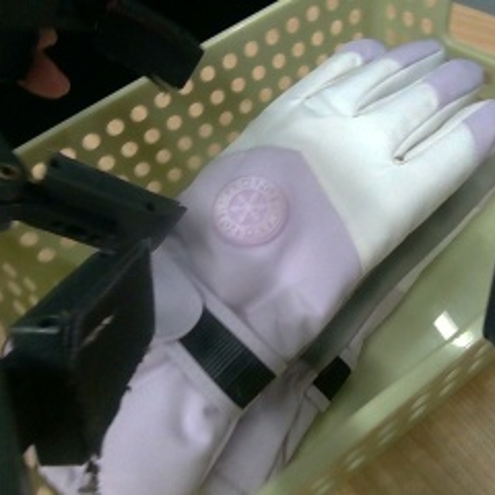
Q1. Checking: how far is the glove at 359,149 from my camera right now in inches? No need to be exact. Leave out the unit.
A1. 7

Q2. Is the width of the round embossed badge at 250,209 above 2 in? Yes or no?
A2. no

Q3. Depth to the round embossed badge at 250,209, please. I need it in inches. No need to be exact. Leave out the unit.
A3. 7

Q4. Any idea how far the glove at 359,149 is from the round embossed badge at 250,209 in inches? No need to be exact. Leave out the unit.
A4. 2

